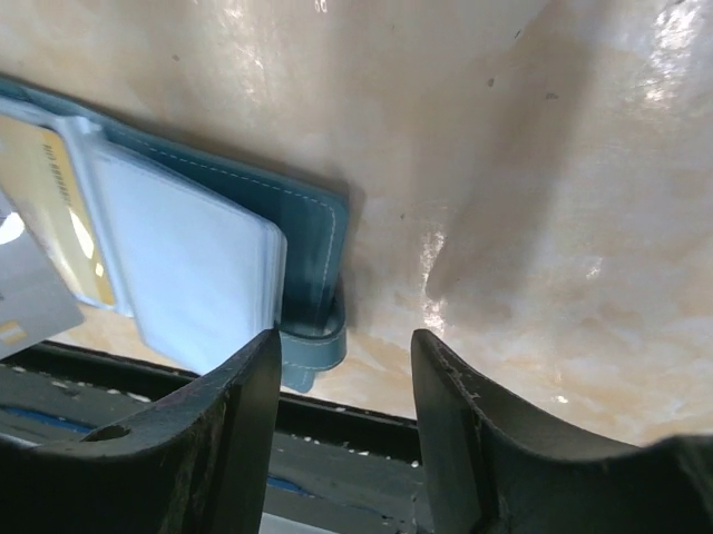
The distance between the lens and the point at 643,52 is 90 mm.
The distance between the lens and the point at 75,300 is 209 mm.
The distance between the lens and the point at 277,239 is 127 mm.
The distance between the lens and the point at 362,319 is 168 mm.
